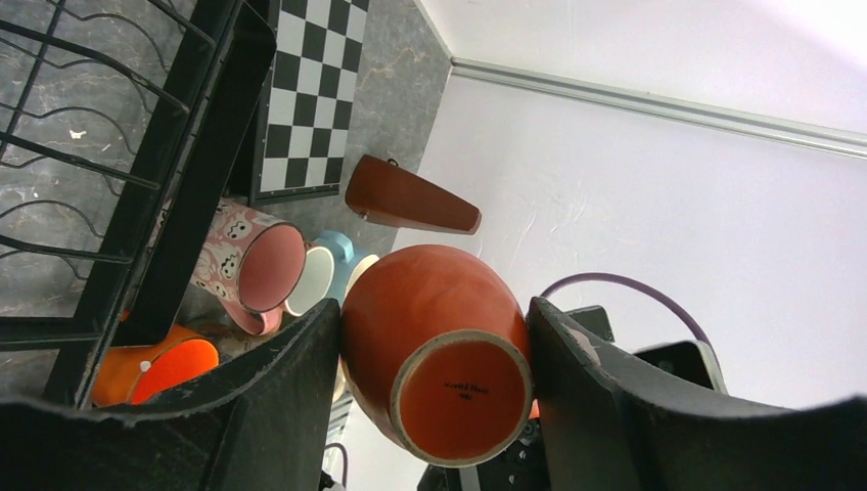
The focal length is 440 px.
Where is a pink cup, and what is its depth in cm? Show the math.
Location: (251, 258)
Endpoints: (201, 252), (293, 286)
Apparent size = √((293 - 201)² + (286 - 252)²) = 98 px
Physical size ≈ 8.9 cm
Distance = focal length · physical size / apparent size = 440 · 8.9 / 98 = 40.0 cm
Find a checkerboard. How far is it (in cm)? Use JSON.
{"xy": [320, 25], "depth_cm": 46.7}
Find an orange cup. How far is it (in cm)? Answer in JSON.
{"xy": [435, 338], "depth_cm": 10.6}
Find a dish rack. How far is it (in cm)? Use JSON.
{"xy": [136, 74], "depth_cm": 32.9}
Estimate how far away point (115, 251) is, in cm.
13.5
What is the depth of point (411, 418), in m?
0.109
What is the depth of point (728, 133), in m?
0.765
